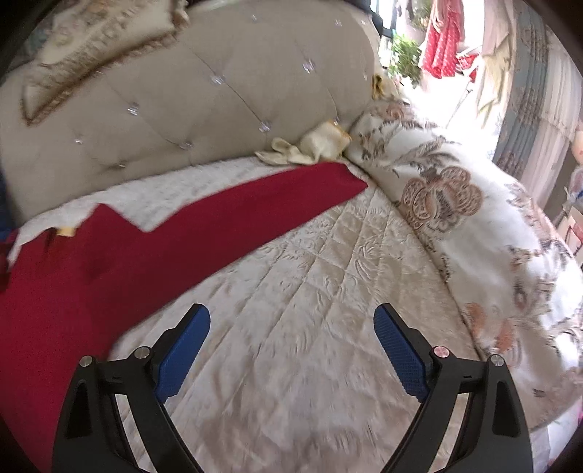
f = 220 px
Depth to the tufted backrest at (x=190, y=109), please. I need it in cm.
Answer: 31.1 cm.
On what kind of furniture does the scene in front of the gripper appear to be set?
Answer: An upholstered sofa or similar seat
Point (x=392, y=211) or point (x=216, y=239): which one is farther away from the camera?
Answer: Point (x=392, y=211).
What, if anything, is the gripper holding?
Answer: Nothing
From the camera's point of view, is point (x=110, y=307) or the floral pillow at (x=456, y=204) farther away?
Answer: The floral pillow at (x=456, y=204).
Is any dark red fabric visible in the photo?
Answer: Yes
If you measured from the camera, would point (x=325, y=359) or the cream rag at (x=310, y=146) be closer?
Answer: Point (x=325, y=359).
